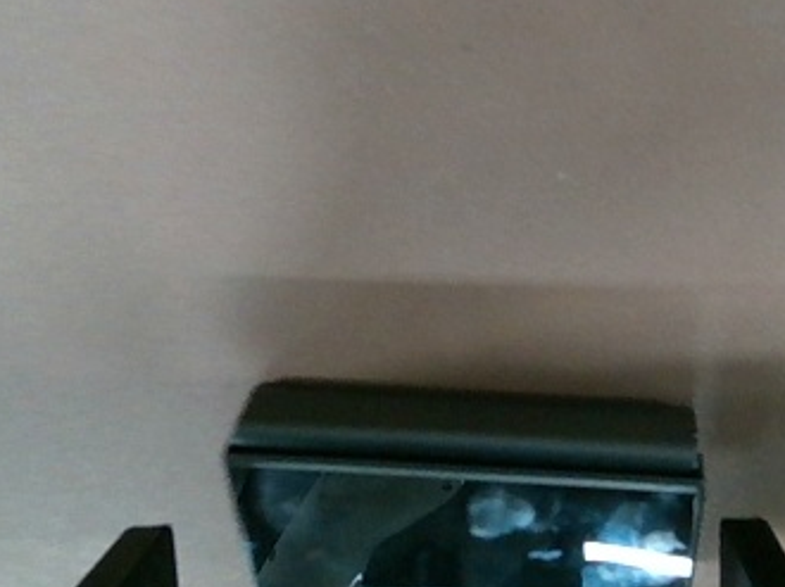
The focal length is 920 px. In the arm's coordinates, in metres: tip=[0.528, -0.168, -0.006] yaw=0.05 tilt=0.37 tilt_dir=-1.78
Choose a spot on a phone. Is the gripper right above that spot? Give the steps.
Phone: at (465, 581)
Where the gripper would land: (449, 538)
Gap right in the image ≈ 0.005 m
Gap up in the image ≈ 0.009 m (measured in the arm's xy plane; from this camera angle, the point appears below the landing spot)
Image right, in the arm's axes = (cos(yaw), sin(yaw)) = (cos(0.05), sin(0.05)) = (0.999, 0.050)
Image up, in the arm's axes = (-sin(yaw), cos(yaw)) = (-0.050, 0.999)
Move = gap right × image right + gap up × image up = 0.005 × (0.999, 0.050) + 0.009 × (-0.050, 0.999) = (0.005, 0.009) m
Target = tip + move = (0.528, -0.168) + (0.005, 0.009) = (0.533, -0.159) m
Distance to move = √(0.005² + 0.009²) = 0.010 m
Lined up (within 0.02 m)? 0.010 < 0.02, so yes
